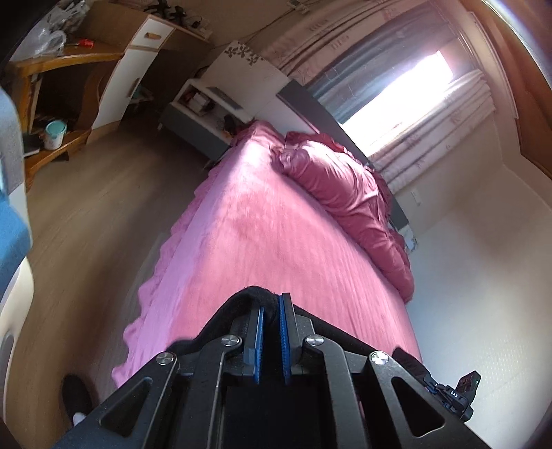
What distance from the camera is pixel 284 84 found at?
123.0 cm

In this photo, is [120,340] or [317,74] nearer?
[120,340]

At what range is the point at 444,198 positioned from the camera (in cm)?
194.9

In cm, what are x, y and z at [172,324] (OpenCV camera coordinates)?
(-14.5, 12.2, 27.2)

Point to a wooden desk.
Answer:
(52,86)

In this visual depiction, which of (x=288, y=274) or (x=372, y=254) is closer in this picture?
(x=288, y=274)

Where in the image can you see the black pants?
(248, 294)

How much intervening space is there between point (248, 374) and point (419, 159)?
220.7cm

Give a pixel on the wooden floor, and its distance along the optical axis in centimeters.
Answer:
(104, 207), 67.4 centimeters

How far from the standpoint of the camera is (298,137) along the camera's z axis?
1.373 metres

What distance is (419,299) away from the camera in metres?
1.842

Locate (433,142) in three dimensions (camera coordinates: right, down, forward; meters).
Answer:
(1.521, -0.923, 1.407)

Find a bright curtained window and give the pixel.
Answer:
[397,97]

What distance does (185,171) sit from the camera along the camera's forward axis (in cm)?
120.1

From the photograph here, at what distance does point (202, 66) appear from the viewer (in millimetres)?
1150

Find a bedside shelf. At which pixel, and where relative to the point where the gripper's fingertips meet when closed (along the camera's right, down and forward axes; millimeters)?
(207, 100), offset (-429, -976, 1027)

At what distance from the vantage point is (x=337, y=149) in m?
1.396

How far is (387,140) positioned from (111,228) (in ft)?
6.599

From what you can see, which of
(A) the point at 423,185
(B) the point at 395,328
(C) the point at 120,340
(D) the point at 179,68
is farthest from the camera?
(A) the point at 423,185

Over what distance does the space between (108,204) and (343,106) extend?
1.744m

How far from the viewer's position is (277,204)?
704 millimetres

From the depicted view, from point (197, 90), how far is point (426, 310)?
279.7cm

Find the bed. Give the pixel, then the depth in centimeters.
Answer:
[259, 225], 55.2 centimeters
